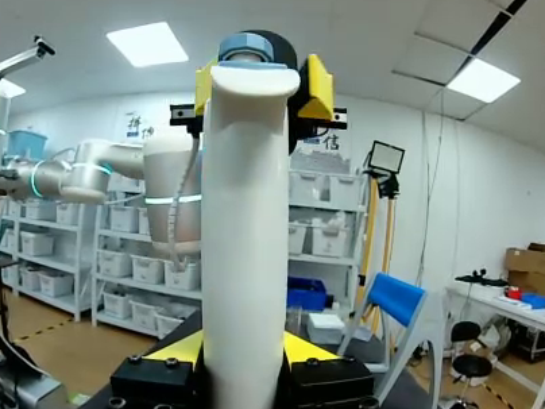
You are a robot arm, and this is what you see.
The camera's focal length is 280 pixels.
Input: From the camera, how far is the spot at (81, 188)?
Output: 0.66 meters.
Input: From the camera, how far is the spot at (391, 93)?
Output: 2.66 meters.
Input: Depth of the spot at (301, 176) from the viewer?
Output: 2.26 meters.
Input: In this picture, how far from the camera is the spot at (305, 309)?
Output: 2.05 meters.
Input: Find the depth of the spot at (476, 126).
Output: 2.80 meters.
Input: Is the spot at (65, 324) more distant from the camera than 4.8 meters?
Output: Nope.
